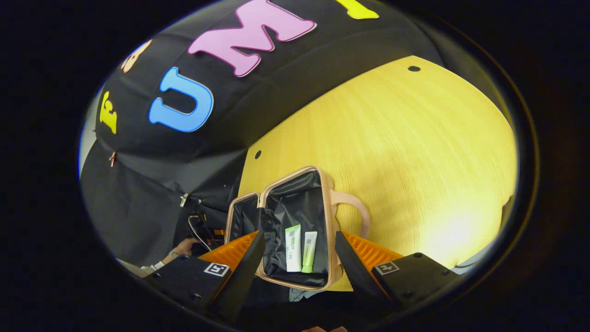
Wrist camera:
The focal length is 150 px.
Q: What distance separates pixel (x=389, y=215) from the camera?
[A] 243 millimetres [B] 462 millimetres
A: A
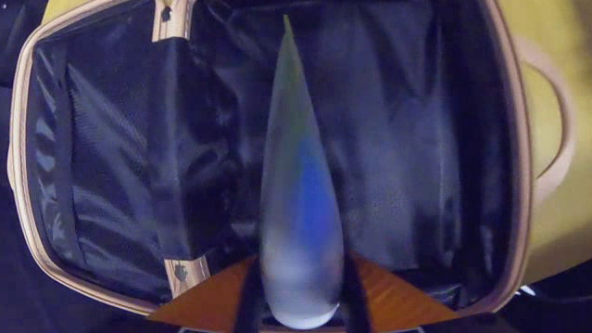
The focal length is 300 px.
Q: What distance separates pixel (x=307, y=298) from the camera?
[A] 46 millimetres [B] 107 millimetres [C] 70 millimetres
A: B
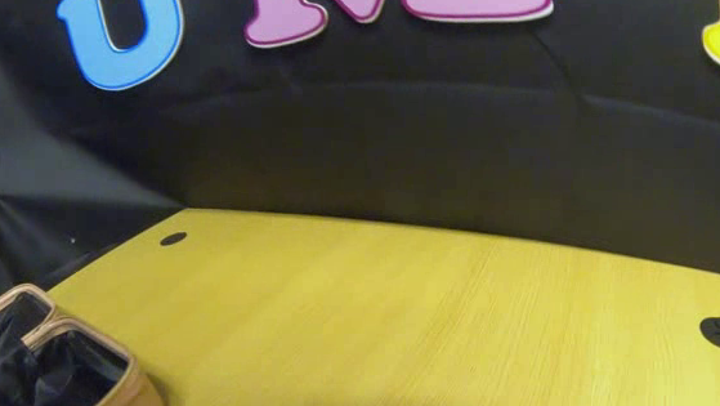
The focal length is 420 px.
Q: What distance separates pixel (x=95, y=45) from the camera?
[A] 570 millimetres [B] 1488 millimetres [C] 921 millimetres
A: A
